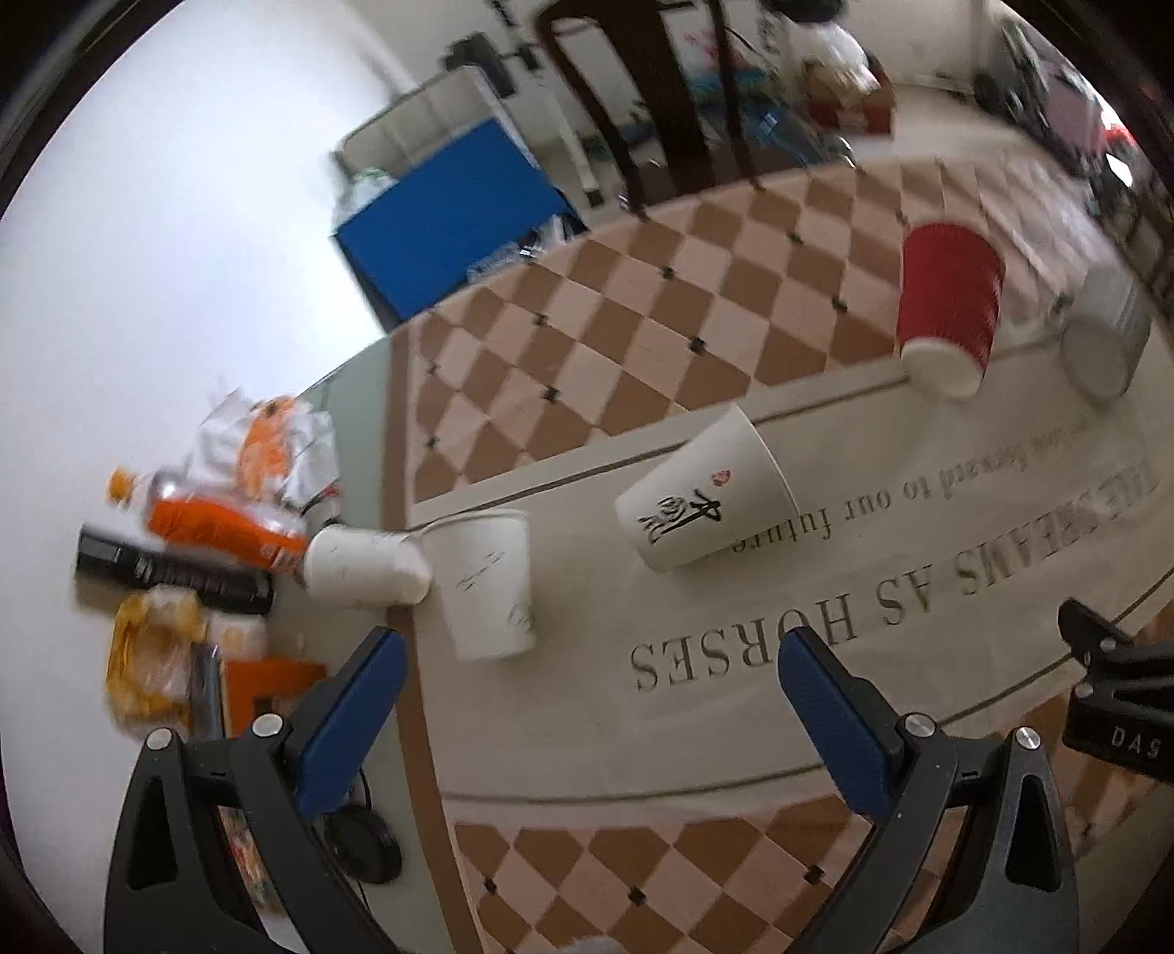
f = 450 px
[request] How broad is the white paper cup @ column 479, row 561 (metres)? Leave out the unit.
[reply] 0.063
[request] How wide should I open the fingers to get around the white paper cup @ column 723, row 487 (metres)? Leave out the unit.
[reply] 0.057
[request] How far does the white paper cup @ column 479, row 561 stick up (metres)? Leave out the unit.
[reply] 0.067
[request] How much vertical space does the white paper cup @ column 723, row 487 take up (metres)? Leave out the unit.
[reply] 0.071
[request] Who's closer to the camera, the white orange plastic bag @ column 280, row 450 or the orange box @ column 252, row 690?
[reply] orange box
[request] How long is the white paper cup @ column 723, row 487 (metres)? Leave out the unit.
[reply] 0.088
